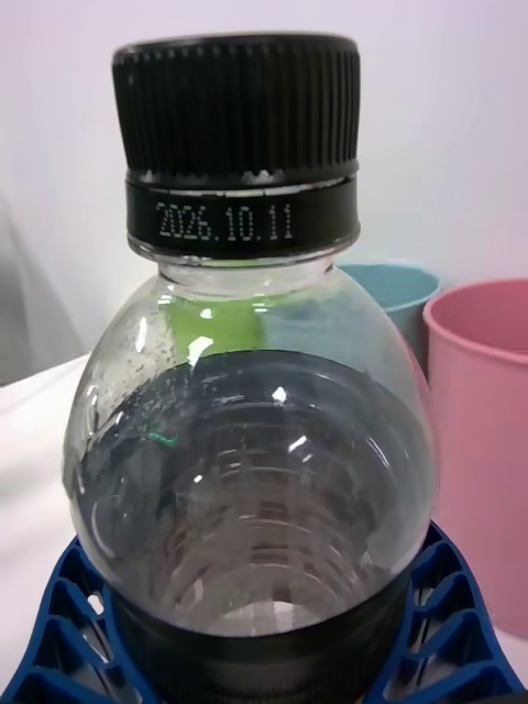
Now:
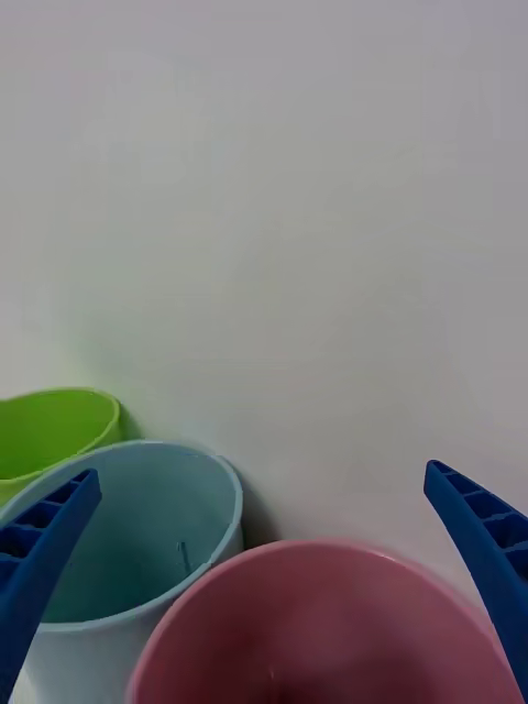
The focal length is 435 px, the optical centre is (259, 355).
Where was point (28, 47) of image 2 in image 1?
out of view
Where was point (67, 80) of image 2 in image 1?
out of view
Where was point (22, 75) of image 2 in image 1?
out of view
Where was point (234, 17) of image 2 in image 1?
out of view
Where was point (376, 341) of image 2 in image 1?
out of view
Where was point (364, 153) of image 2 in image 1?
out of view
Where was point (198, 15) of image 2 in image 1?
out of view
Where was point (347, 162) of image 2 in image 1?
out of view
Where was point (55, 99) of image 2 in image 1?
out of view
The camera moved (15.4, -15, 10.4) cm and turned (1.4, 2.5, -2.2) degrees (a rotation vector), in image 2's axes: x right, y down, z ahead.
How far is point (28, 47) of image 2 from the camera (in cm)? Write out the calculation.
Same point in image 1: out of view, so can't triangulate
Depth by eye ≈ 34.4 cm
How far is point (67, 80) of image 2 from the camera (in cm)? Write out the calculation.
Same point in image 1: out of view, so can't triangulate
Depth by eye ≈ 32.1 cm
